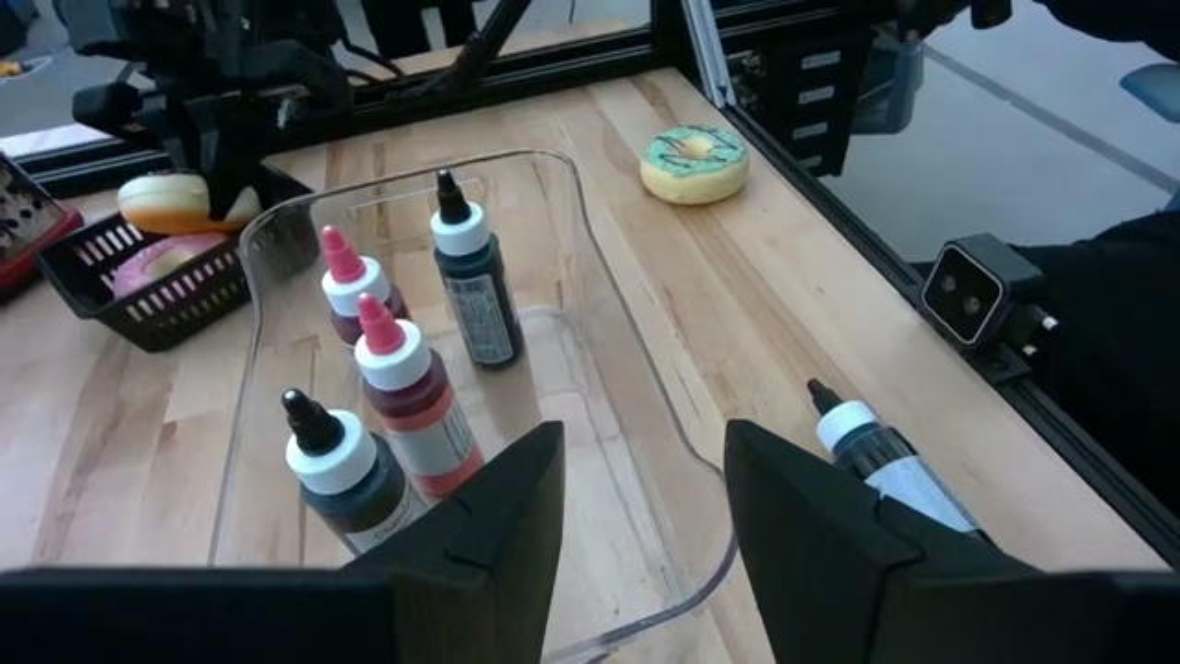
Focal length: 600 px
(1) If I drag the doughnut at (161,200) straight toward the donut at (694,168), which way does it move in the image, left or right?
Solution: Right
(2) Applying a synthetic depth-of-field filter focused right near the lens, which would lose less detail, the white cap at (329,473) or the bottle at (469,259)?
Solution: The white cap
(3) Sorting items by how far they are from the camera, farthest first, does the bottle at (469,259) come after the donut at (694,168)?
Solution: Yes
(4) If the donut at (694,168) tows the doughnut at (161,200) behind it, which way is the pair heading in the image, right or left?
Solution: Right
